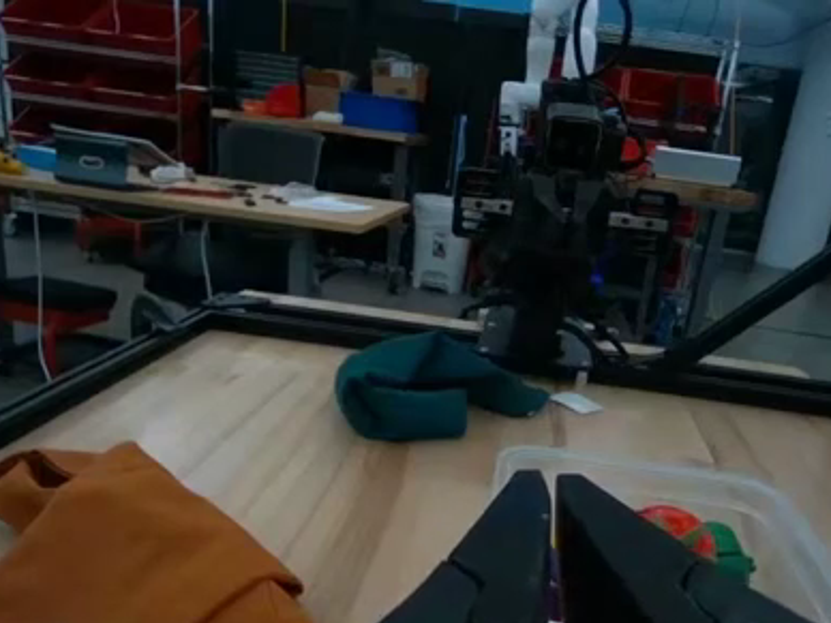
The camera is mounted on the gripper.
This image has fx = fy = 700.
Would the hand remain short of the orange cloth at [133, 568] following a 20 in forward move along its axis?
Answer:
No
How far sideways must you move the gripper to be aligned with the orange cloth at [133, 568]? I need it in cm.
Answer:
18.3 cm left
